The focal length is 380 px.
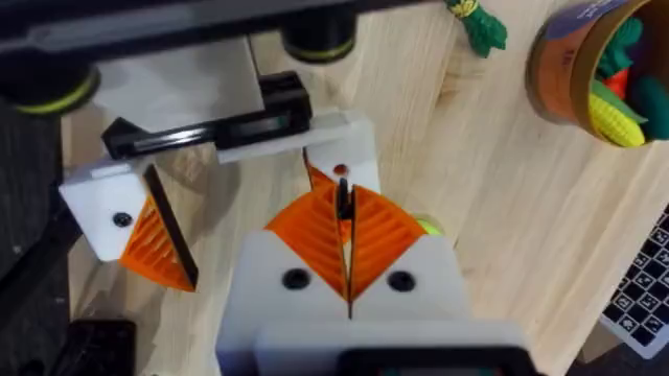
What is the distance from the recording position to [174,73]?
0.418 feet

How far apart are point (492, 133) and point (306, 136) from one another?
1.039ft

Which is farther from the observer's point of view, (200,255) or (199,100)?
(200,255)

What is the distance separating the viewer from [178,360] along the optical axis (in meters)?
0.491

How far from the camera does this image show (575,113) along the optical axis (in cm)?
36.9

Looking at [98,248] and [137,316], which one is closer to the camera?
[98,248]

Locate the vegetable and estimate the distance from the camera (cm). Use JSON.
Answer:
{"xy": [476, 24], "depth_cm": 37.4}

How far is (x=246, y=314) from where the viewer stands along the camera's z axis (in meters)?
0.127

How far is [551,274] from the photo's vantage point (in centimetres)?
56.5

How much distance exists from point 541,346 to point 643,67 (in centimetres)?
45.8

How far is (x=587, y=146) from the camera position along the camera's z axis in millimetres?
482

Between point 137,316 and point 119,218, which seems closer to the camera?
point 119,218

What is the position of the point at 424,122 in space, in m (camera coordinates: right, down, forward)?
(0.095, -0.066, 0.423)

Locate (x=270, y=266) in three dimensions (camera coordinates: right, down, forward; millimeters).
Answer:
(-26, 32, 145)

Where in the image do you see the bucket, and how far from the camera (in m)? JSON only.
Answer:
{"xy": [571, 77], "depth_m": 0.357}

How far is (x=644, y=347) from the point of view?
48.53 inches

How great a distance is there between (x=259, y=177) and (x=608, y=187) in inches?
18.27

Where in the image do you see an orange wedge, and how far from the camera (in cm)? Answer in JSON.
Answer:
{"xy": [157, 245], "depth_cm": 23.3}

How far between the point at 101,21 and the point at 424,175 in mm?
410

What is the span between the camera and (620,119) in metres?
0.352
